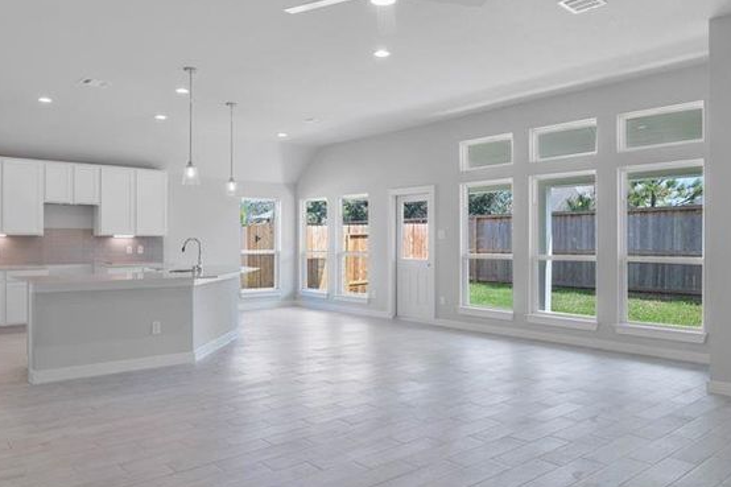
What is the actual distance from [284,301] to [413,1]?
301 inches

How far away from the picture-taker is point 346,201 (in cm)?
1065

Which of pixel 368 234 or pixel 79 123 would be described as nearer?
pixel 79 123

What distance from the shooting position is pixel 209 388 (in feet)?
15.9

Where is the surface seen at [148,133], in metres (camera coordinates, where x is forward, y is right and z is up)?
(8.74, -3.25, 1.64)

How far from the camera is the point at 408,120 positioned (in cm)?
871

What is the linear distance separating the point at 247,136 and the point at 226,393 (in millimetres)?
5705

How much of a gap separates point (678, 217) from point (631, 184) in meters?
0.63

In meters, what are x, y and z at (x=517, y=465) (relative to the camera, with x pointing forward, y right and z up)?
(3.27, 0.83, -1.21)

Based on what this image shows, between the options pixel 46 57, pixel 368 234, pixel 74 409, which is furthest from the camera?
pixel 368 234

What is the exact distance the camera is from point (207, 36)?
4.98m

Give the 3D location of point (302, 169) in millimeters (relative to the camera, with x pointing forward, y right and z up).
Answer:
(11146, -1198, 1397)

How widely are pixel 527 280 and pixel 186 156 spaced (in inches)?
226

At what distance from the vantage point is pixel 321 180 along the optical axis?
1084 cm

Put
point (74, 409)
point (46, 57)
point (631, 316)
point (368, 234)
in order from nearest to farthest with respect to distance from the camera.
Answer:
point (74, 409)
point (46, 57)
point (631, 316)
point (368, 234)

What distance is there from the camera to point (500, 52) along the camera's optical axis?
5.53 m

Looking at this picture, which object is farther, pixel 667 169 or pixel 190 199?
pixel 190 199

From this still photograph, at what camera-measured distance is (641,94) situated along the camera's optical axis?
6.51 meters

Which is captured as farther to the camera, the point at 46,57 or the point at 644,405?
the point at 46,57

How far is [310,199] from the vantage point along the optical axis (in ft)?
36.7

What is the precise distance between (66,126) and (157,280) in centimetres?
397

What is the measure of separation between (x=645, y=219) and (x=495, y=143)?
2.29m

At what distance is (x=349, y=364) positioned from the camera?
19.2 ft
